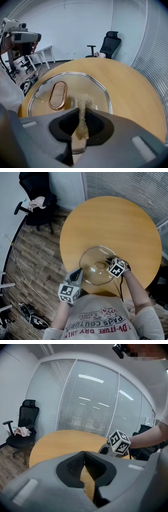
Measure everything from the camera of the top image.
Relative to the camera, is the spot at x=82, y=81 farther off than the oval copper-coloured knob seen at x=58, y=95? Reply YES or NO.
YES.
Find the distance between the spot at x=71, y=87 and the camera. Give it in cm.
Around 20.4 cm.
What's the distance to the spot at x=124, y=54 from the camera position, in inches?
Around 28.8 in.
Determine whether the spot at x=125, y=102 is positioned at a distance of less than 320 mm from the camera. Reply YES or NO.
YES.
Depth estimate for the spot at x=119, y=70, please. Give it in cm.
Around 32.4 cm.
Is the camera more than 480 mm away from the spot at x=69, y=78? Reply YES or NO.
NO.
